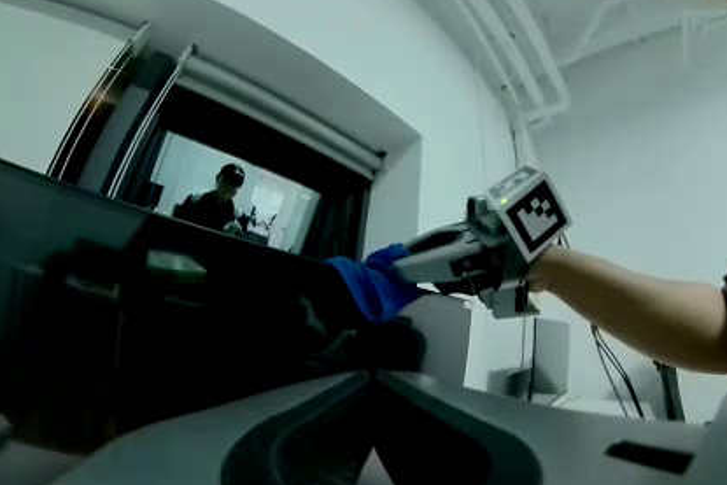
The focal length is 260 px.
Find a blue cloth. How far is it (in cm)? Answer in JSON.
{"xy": [377, 291], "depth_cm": 25.4}
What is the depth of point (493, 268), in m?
0.253
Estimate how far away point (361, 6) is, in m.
0.762
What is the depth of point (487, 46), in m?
1.286
